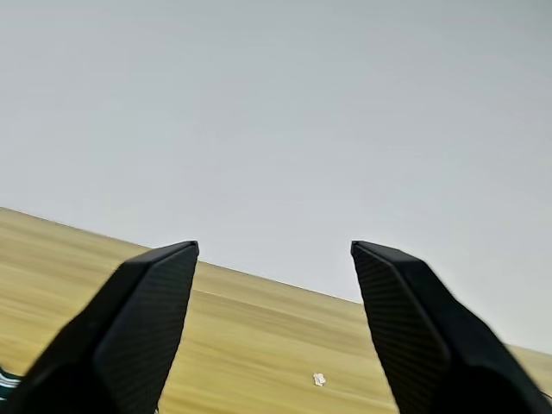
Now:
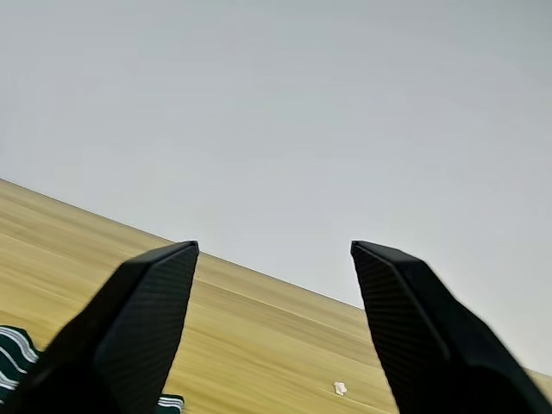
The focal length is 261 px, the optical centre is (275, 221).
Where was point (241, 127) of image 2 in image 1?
[212, 128]
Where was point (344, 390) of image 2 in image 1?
[323, 380]
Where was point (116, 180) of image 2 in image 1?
[89, 191]
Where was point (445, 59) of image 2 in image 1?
[407, 50]
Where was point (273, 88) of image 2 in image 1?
[242, 88]
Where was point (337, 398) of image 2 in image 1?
[316, 390]
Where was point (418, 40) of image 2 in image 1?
[380, 33]
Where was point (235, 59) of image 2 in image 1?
[201, 60]
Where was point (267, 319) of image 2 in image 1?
[249, 318]
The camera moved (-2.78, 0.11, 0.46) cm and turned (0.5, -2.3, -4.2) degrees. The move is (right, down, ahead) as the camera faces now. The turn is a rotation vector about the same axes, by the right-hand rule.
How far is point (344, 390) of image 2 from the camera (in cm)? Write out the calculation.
Same point in image 1: (323, 380)
Lens distortion: small
With the camera's turn undone = (323, 380) rotated by (-0.5, 2.3, 4.2) degrees = (322, 388)
Parallax in x = 322 - 344 = -22 px
Pixels from centre = 322 - 275 = 47 px
Depth = (focal length * move right - pixels from centre * move ahead) / parallax = (261 * (-2.78) - 47 * 0.46) / (-22) = (-725.58 - 21.62) / (-22) = -747.2 / (-22) = 34.0 cm
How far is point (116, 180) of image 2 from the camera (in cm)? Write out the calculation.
Same point in image 1: (89, 191)
Lens distortion: small
With the camera's turn undone = (89, 191) rotated by (-0.5, 2.3, 4.2) degrees = (107, 181)
Parallax in x = 107 - 116 = -9 px, too small to triangulate
Estimated depth ~ 73.8 cm
